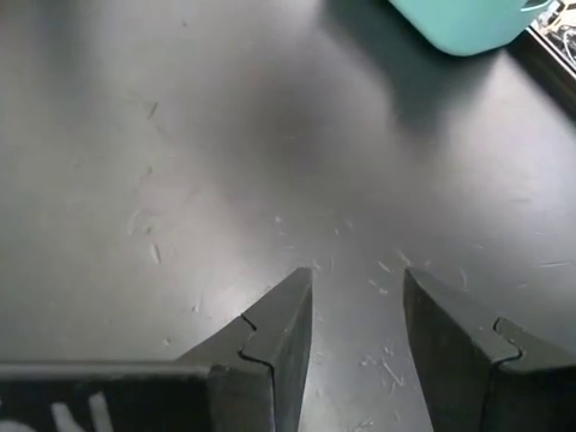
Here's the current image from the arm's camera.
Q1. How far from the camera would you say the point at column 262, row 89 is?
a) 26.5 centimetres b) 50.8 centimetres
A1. a

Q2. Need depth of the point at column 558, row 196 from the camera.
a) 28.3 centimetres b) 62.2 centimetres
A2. a

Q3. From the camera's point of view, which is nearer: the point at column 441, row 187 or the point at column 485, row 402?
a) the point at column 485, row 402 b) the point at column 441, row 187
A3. a

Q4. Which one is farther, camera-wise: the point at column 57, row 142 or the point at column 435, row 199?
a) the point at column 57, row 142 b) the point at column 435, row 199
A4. b

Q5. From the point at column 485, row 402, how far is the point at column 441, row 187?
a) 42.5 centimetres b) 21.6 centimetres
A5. b

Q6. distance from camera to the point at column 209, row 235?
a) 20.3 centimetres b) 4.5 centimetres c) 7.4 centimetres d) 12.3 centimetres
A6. a

